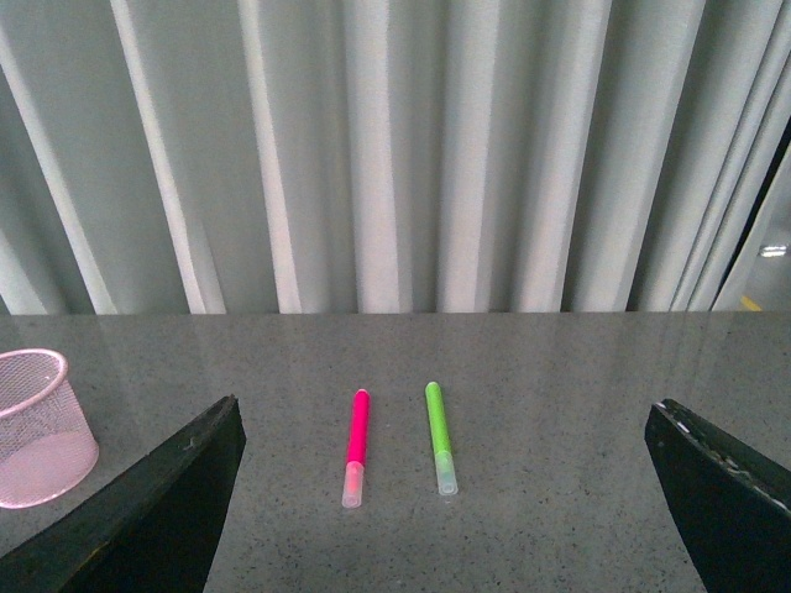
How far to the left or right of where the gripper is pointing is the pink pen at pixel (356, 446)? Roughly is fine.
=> left: 4 centimeters
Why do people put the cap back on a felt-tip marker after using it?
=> The cap keeps the ink in the tip from drying out.
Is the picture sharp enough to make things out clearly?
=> Yes, the objects and the surface look clear and evenly lit.
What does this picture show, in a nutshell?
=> It shows a robot gripper's view of two bright marker-like sticks and a pink mesh container on a dark grey surface in front of pale curtains.
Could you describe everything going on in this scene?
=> A pink marker-like stick and a green one lie side by side on a dark grey speckled surface, with a pink mesh container at the left edge. Pale grey curtains hang behind them. Two black gripper fingers reach in from the lower left and right.
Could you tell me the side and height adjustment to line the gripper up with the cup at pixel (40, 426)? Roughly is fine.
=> left: 28 centimeters; down: 20 centimeters
